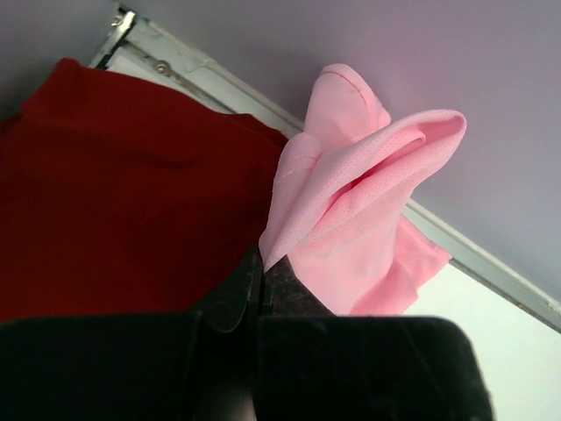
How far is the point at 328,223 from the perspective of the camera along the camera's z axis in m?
0.153

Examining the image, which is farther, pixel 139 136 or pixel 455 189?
pixel 455 189

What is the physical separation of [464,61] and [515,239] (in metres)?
0.242

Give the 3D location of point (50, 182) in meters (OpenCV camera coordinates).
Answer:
(-0.138, -0.019, 0.201)

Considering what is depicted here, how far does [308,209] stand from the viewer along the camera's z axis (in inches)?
5.47

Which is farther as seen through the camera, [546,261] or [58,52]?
[546,261]

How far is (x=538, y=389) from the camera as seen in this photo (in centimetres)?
42.0

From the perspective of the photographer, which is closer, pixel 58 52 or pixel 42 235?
pixel 42 235

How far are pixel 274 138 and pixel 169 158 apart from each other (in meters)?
0.088

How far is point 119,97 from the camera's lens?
20.9 centimetres

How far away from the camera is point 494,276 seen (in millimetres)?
412

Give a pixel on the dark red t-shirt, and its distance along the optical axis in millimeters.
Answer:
[123,184], 219 millimeters

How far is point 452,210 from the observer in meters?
0.357

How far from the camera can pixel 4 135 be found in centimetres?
18.9

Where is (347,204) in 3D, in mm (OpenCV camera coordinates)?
(29, -5, 154)

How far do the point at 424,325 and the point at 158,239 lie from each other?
0.221 m

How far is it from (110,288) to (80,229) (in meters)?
0.042

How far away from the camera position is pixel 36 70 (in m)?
0.220

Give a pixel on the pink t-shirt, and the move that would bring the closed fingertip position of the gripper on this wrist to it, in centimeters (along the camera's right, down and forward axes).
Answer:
(359, 210), offset (4.2, -1.8, 1.3)
